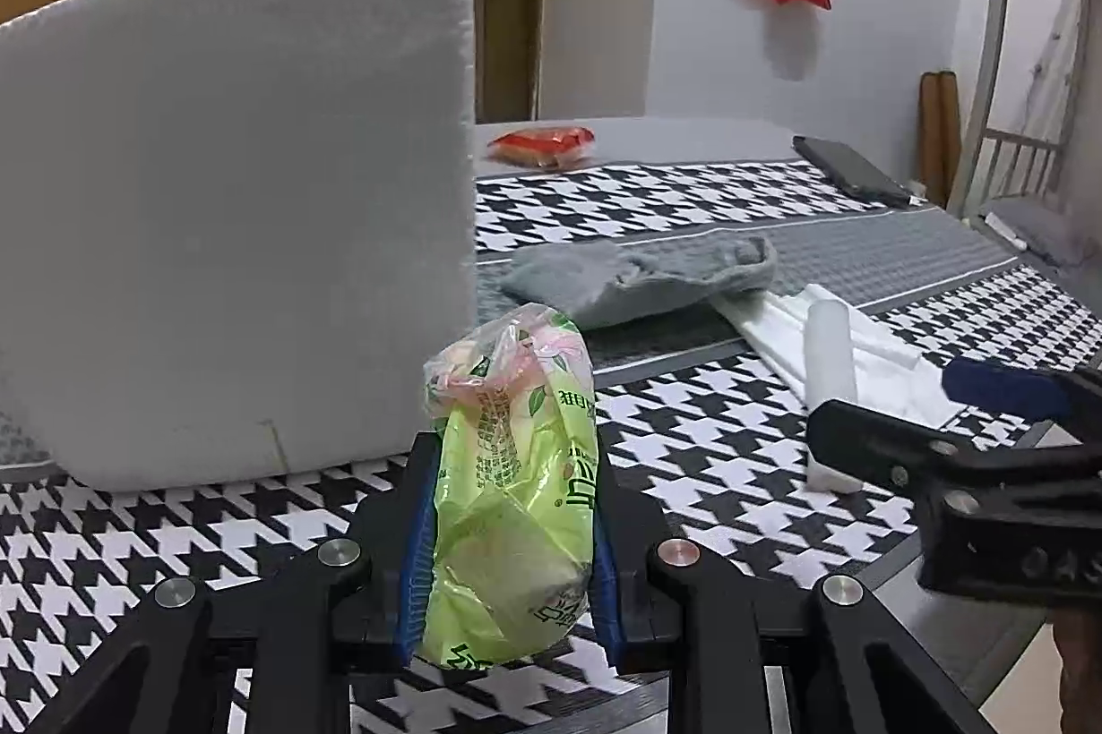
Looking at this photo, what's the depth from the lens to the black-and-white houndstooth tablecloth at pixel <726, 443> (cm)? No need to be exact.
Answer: The camera is 19 centimeters from the black-and-white houndstooth tablecloth at pixel <726, 443>.
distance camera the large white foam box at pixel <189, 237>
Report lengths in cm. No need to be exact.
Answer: The depth is 12 centimeters.
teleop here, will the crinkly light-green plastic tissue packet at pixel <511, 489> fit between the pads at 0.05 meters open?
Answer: Yes
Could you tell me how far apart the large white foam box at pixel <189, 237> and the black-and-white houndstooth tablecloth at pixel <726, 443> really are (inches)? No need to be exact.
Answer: 8 inches or so.
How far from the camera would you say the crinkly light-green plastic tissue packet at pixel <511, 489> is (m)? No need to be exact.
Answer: That's 0.10 meters.
